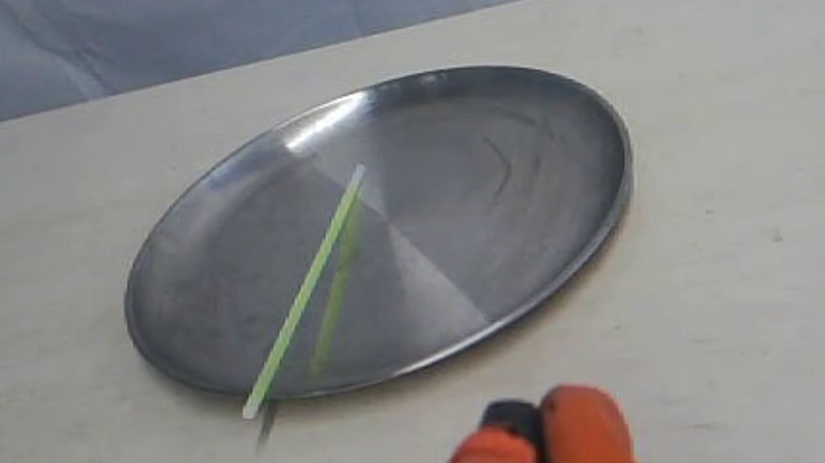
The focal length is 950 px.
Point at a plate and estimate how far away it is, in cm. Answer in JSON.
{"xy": [500, 168], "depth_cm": 49.5}
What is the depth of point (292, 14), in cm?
81.2
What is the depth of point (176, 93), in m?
0.705
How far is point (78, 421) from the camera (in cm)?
42.2
